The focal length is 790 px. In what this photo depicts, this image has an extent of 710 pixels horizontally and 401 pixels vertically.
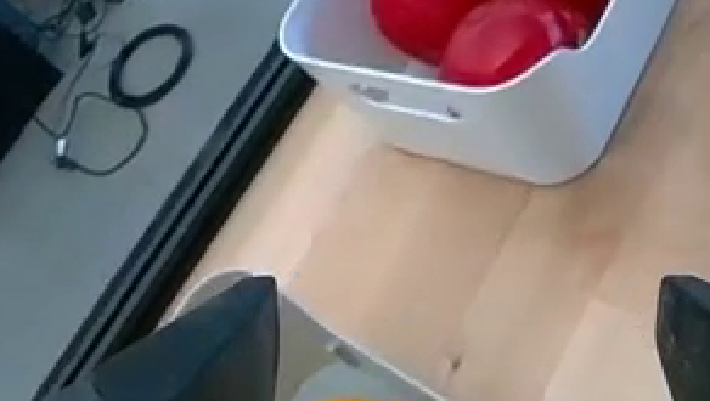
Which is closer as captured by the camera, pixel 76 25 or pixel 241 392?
pixel 241 392

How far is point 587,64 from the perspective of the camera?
11.59 inches

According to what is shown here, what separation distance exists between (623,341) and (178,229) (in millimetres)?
242

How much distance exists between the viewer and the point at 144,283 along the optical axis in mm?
420

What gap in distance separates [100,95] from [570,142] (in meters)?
2.227

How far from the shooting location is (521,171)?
33.9cm

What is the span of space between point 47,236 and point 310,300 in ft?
6.306

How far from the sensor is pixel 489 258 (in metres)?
0.342

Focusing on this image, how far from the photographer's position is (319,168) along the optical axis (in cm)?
42.3

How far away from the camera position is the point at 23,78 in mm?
2468

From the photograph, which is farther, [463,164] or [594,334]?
[463,164]

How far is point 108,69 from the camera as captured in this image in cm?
241.1

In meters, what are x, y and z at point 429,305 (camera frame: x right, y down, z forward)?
(0.033, 0.046, 0.346)

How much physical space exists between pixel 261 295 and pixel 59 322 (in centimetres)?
197.1

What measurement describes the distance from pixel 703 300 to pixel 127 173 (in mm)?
2094

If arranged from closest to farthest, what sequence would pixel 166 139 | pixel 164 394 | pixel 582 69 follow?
pixel 164 394, pixel 582 69, pixel 166 139

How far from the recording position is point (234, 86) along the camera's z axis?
2.044m

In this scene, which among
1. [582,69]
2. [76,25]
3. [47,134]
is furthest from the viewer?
[76,25]

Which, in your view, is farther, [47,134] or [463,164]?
[47,134]

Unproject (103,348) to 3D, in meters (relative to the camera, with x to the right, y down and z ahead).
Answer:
(-0.128, 0.075, 0.409)

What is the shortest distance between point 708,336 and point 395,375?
0.650 feet

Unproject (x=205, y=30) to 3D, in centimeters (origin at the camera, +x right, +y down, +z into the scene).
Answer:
(-42.4, -48.5, 226.0)

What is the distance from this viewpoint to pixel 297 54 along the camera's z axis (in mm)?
345
